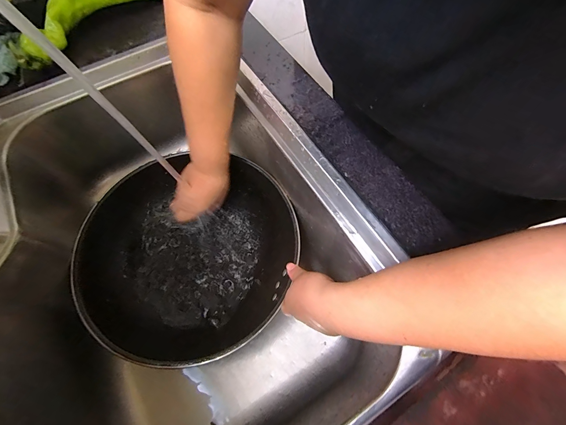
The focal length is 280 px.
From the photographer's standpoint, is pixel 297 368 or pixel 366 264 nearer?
pixel 366 264

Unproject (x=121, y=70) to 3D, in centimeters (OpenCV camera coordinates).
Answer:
(-24.2, -21.3, 42.5)

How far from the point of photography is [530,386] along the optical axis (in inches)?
8.23

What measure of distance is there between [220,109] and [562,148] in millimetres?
322

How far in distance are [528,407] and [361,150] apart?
10.68 inches

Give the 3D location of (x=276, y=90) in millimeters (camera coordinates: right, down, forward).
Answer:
(-9, -170, 395)

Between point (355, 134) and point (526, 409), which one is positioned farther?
point (355, 134)

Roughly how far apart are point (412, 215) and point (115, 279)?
17.27 inches

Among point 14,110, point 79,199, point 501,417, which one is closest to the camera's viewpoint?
point 501,417

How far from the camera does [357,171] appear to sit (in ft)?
1.09

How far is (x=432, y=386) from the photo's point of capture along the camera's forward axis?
8.31 inches

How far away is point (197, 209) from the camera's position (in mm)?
444

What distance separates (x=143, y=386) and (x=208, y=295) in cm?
14.5

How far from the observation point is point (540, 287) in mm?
169

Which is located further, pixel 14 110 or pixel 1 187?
pixel 14 110

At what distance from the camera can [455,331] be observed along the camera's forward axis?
0.661 feet

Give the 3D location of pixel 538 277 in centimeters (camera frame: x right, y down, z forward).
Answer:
(15.5, 3.9, 17.2)

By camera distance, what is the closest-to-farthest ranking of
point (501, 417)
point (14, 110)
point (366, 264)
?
point (501, 417), point (366, 264), point (14, 110)

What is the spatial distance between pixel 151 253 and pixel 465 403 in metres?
0.45

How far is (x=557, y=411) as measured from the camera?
203 millimetres

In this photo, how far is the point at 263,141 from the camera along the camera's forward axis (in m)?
0.41

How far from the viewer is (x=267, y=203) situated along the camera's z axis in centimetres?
46.6

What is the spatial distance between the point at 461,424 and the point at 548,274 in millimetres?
121
